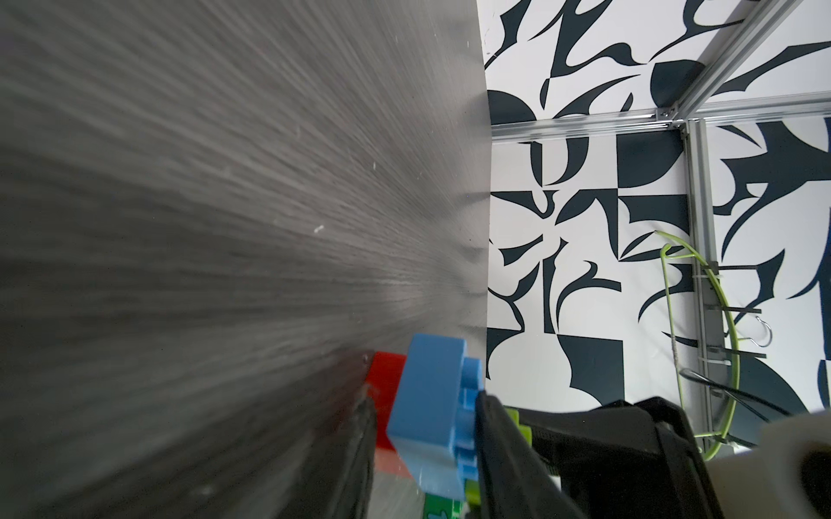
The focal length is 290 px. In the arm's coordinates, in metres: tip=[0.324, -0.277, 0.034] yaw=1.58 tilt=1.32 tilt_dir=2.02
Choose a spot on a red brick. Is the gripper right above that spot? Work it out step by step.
Red brick: at (387, 386)
Spot straight below the gripper: (423, 413)
Gap right in the image ~ 0.007 m, ignoring height (the point only appears left of the landing spot because of the viewpoint)
Gap up in the image ~ 0.002 m
Image right, in the arm's axes = (cos(yaw), sin(yaw)) = (cos(1.58), sin(1.58)) = (-0.009, 1.000)
Image up, in the arm's axes = (-sin(yaw), cos(yaw)) = (-1.000, -0.009)
Move = gap right * image right + gap up * image up = 0.007 * (-0.009, 1.000) + 0.002 * (-1.000, -0.009) = (-0.002, 0.007) m
Target = tip + move = (0.324, -0.277) + (-0.002, 0.007) = (0.322, -0.270) m
Distance to move = sqrt((-0.002)**2 + 0.007**2) = 0.007 m
Lined up (within 0.02 m)? 0.007 < 0.02, so yes
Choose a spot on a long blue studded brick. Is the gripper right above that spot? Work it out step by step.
Long blue studded brick: at (428, 404)
Spot straight below the gripper: (423, 413)
Gap right in the image ~ -0.010 m
Gap up in the image ~ 0.008 m
Image right, in the arm's axes = (cos(yaw), sin(yaw)) = (cos(1.58), sin(1.58)) = (-0.009, 1.000)
Image up, in the arm's axes = (-sin(yaw), cos(yaw)) = (-1.000, -0.009)
Move = gap right * image right + gap up * image up = -0.010 * (-0.009, 1.000) + 0.008 * (-1.000, -0.009) = (-0.008, -0.010) m
Target = tip + move = (0.324, -0.277) + (-0.008, -0.010) = (0.316, -0.287) m
Distance to move = sqrt((-0.008)**2 + (-0.010)**2) = 0.013 m
Lined up (within 0.02 m)? 0.013 < 0.02, so yes
